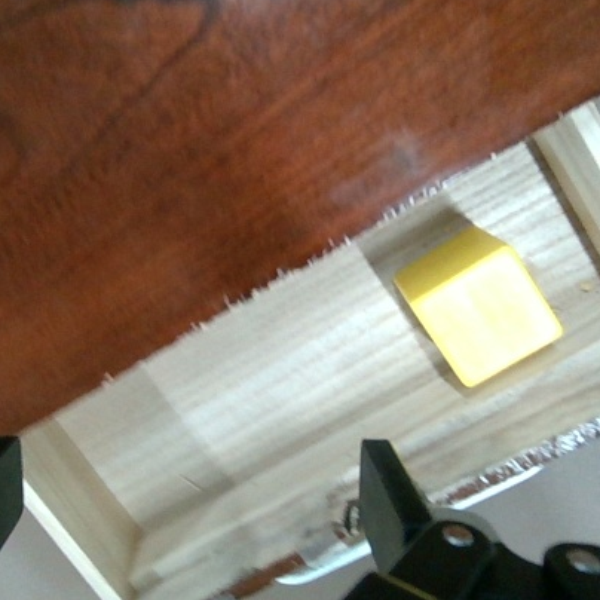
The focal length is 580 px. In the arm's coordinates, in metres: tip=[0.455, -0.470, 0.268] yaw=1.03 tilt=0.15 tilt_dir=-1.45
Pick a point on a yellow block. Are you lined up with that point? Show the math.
Yellow block: pixel (471, 293)
Spot straight below the gripper: (241, 314)
Gap right in the image ≈ 0.104 m
Gap up in the image ≈ 0.026 m
Image right, in the arm's axes = (cos(yaw), sin(yaw)) = (cos(1.03), sin(1.03)) = (0.515, 0.857)
Image up, in the arm's axes = (-sin(yaw), cos(yaw)) = (-0.857, 0.515)
Move = gap right × image right + gap up × image up = 0.104 × (0.515, 0.857) + 0.026 × (-0.857, 0.515) = (0.031, 0.103) m
Goal = tip + move = (0.455, -0.470) + (0.031, 0.103) = (0.486, -0.367) m
Distance to move = √(0.031² + 0.103²) = 0.108 m
Lined up (within 0.02 m)? 0.108 ≥ 0.02, so no
